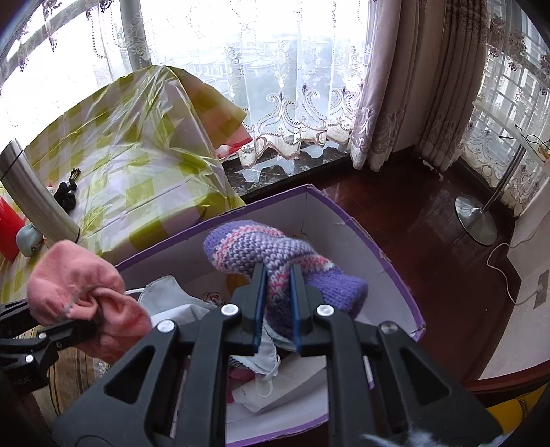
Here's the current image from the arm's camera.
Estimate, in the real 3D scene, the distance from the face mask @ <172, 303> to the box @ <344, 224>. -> 9.3 in.
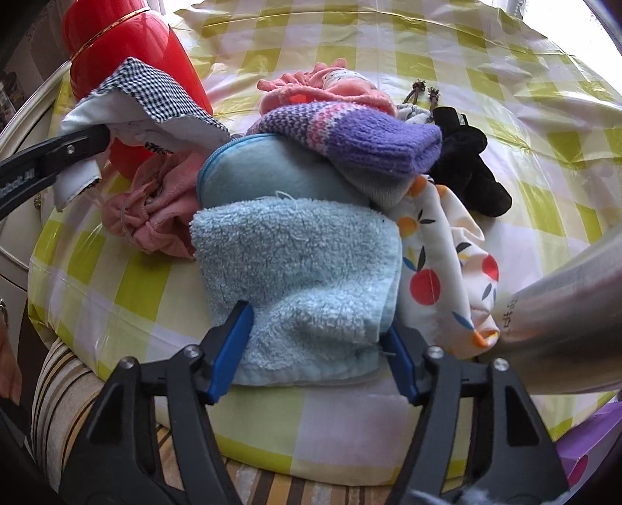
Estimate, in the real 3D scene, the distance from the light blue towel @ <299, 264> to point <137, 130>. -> 5.2 in.
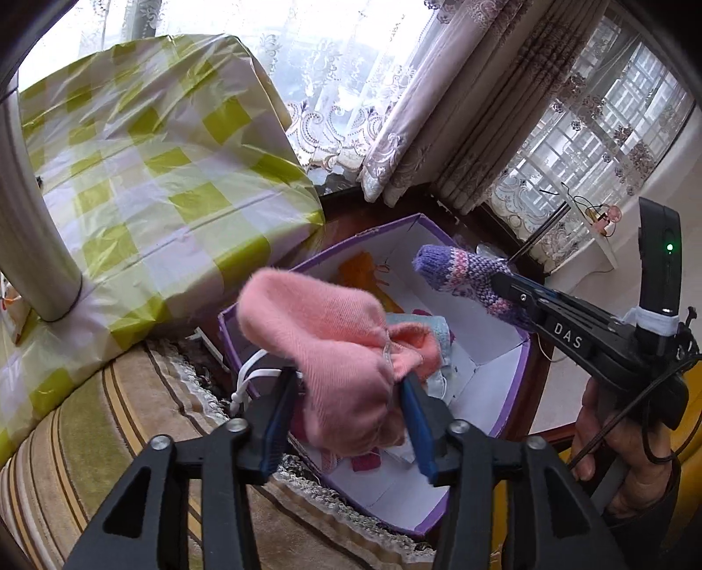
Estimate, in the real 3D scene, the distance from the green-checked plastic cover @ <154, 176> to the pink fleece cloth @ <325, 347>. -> 12.7 in.
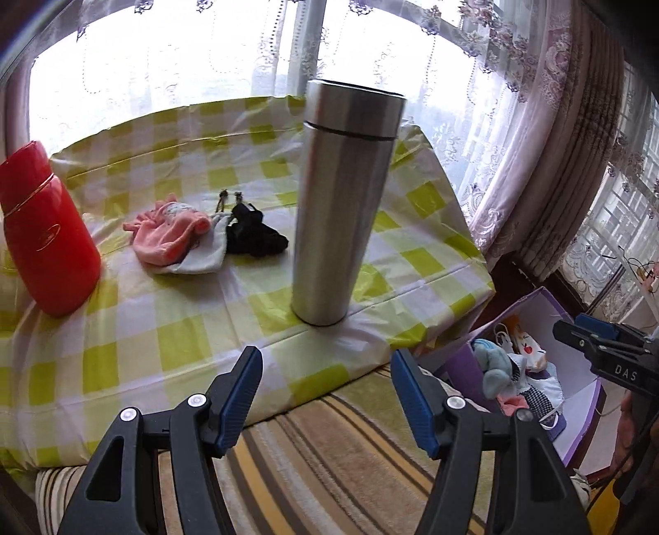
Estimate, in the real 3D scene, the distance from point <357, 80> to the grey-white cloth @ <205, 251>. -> 28.1 in.
